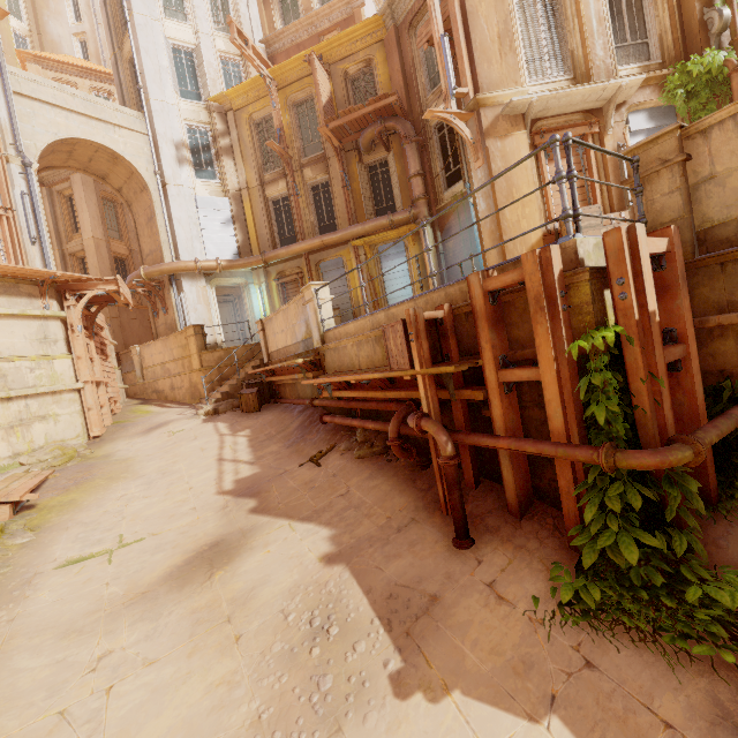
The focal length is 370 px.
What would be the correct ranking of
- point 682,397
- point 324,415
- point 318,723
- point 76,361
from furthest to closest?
point 76,361 → point 324,415 → point 682,397 → point 318,723

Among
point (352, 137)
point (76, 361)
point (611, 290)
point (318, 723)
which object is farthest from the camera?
point (352, 137)

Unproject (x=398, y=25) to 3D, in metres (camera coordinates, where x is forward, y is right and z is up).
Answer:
(15.13, 1.21, 14.07)

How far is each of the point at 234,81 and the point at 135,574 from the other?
23115 millimetres

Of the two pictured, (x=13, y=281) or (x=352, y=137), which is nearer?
(x=13, y=281)

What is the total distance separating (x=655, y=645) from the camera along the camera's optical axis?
2.64m

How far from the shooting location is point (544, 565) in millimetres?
3543

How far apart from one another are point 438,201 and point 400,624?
49.4ft

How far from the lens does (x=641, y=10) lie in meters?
9.34

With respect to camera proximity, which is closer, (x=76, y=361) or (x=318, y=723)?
(x=318, y=723)

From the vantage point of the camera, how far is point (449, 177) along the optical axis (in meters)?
16.7

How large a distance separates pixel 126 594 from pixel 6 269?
9.68 m

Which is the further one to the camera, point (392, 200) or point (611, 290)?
point (392, 200)

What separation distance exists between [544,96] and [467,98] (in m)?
1.72

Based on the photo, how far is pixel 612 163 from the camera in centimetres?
895

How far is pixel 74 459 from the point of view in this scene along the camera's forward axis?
975 centimetres

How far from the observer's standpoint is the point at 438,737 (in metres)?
2.49

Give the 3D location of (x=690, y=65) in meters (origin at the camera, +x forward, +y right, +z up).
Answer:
(8.64, 7.52, 7.12)

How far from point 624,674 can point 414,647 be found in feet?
4.99

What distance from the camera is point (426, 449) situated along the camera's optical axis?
5.86m

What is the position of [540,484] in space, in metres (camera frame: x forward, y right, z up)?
(4.15, 1.93, -1.30)

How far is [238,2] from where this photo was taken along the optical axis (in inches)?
751

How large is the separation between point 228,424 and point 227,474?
329 centimetres
